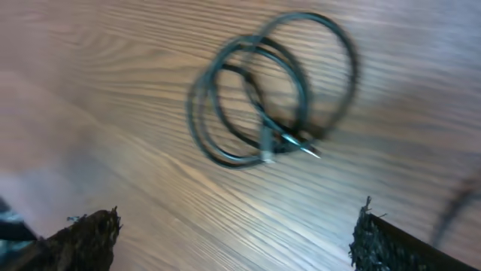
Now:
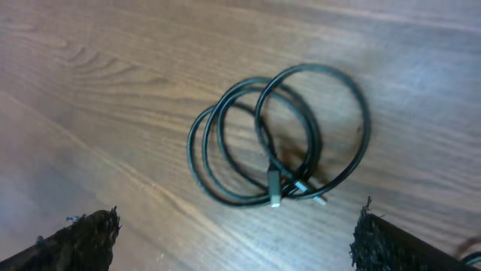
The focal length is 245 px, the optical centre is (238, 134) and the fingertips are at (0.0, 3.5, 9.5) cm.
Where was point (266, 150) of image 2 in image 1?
[256, 107]
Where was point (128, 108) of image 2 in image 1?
[132, 83]
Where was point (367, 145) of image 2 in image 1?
[355, 91]
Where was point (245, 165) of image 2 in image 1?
[240, 126]
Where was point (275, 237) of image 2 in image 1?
[273, 194]
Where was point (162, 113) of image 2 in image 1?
[162, 84]
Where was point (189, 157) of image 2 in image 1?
[188, 124]
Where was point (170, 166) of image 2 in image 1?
[174, 135]
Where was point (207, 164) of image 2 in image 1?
[204, 128]
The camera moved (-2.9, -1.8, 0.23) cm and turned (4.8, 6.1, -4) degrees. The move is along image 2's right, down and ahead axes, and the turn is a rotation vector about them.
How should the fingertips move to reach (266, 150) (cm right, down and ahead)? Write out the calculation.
Match in image 1: (256, 107)
Lens distortion: small
Corrected for the turn = (256, 107) rotated by (-4.8, -6.1, 4) degrees = (231, 128)
Parallax in x = 231 - 266 = -35 px
Pixels from centre = 231 - 238 = -7 px
Depth = (focal length * move right - pixels from centre * move ahead) / parallax = (245 * (-2.9) - (-7) * 0.23) / (-35) = (-710.5 - (-1.61)) / (-35) = -708.89 / (-35) = 20.3 cm
Right of the camera = (x - centre x) * depth / focal length = (266 - 238) * 20.3 / 245 = 2.3 cm
Down from the camera = (y - centre y) * depth / focal length = (150 - 134) * 20.3 / 245 = 1.3 cm
From the fingertips = (right, down, depth) - fingertips = (2.3, 1.3, 20.3) - (0.0, 3.5, 9.5) = (2.3, -2.2, 10.8) cm
Would the fingertips close on that exact spot? no
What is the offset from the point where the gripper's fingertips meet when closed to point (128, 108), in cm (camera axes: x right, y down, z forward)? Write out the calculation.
Match in image 1: (132, 83)
Lens distortion: small
Corrected for the turn = (132, 83) rotated by (-4.8, -6.1, 4) degrees = (105, 94)
Parallax in x = 105 - 128 = -23 px
Pixels from centre = 105 - 238 = -133 px
Depth = (focal length * move right - pixels from centre * move ahead) / parallax = (245 * (-2.9) - (-133) * 0.23) / (-23) = (-710.5 - (-30.59)) / (-23) = -679.91 / (-23) = 29.6 cm
Right of the camera = (x - centre x) * depth / focal length = (128 - 238) * 29.6 / 245 = -13.3 cm
Down from the camera = (y - centre y) * depth / focal length = (108 - 134) * 29.6 / 245 = -3.1 cm
From the fingertips = (right, down, depth) - fingertips = (-13.3, -3.1, 29.6) - (0.0, 3.5, 9.5) = (-13.3, -6.6, 20.1) cm
Would the fingertips close on that exact spot? no
